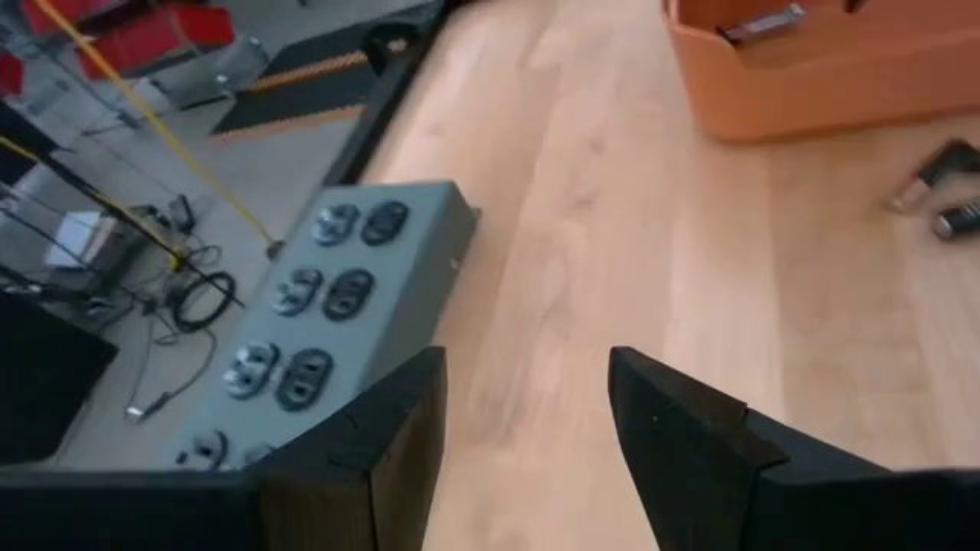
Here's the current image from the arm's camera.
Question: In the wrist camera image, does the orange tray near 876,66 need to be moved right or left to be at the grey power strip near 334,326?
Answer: left

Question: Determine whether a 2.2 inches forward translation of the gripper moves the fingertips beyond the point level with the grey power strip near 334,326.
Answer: no

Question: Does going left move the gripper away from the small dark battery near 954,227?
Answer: yes

